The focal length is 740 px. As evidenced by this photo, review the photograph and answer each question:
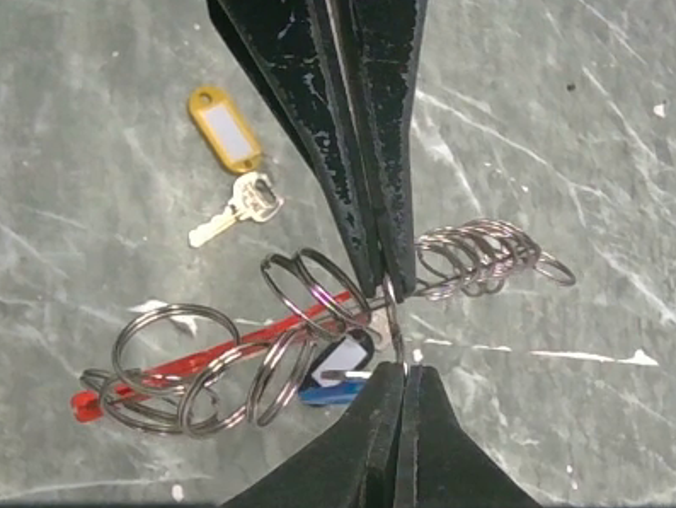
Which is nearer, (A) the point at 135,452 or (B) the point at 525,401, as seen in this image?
(A) the point at 135,452

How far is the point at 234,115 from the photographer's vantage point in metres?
0.396

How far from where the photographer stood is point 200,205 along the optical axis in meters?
0.385

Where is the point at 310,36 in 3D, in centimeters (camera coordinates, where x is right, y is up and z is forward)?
(-0.4, 3.6, 12.7)

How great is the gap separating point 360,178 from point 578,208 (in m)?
0.354

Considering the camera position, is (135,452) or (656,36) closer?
(135,452)

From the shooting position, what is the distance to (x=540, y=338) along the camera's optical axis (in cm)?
43.9

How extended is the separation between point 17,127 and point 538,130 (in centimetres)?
29.3

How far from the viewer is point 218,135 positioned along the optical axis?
390 mm

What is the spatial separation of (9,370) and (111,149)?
11.3 centimetres

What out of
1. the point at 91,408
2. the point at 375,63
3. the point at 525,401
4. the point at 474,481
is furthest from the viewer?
the point at 525,401

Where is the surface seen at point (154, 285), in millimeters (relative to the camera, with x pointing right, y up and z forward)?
(-87, -16, 371)

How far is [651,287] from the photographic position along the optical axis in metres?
0.474

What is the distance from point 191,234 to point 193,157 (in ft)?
0.132

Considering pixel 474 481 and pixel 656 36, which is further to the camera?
pixel 656 36

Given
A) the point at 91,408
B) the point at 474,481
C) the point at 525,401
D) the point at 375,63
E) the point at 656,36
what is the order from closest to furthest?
the point at 474,481
the point at 375,63
the point at 91,408
the point at 525,401
the point at 656,36

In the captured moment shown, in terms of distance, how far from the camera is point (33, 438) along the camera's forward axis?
0.342m

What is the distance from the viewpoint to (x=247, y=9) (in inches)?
4.84

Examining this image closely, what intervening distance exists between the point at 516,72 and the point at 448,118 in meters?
0.063

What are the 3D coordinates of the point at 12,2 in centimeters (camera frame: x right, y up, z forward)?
(-15.1, 11.7, 37.3)

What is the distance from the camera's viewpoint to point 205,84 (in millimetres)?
396

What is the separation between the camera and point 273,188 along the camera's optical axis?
1.303 feet

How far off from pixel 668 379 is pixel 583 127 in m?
0.178
